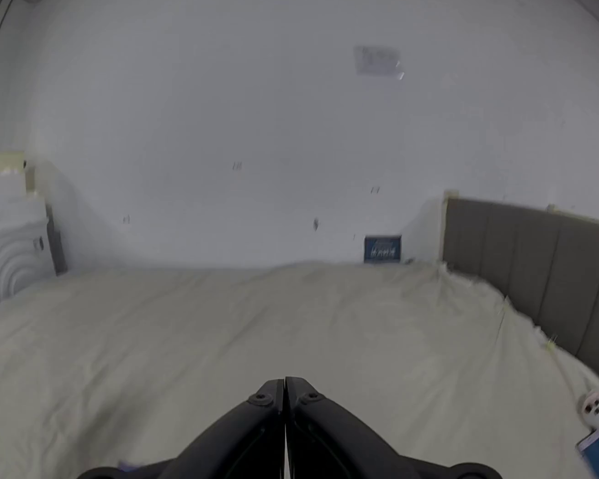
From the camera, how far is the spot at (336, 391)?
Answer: Around 38 centimeters
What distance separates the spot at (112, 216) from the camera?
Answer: Around 117 centimeters
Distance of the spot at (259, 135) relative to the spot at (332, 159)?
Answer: Around 34 centimeters
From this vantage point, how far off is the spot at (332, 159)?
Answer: Around 111 centimeters
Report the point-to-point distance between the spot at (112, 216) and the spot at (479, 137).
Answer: Around 196 centimeters
